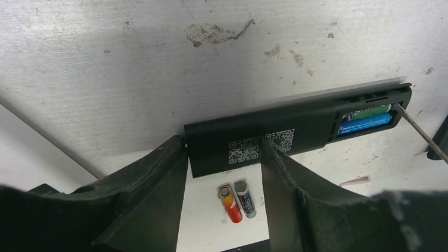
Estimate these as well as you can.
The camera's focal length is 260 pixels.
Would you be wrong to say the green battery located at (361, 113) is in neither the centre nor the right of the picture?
yes
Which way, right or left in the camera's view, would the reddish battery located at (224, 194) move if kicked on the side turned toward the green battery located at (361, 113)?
left
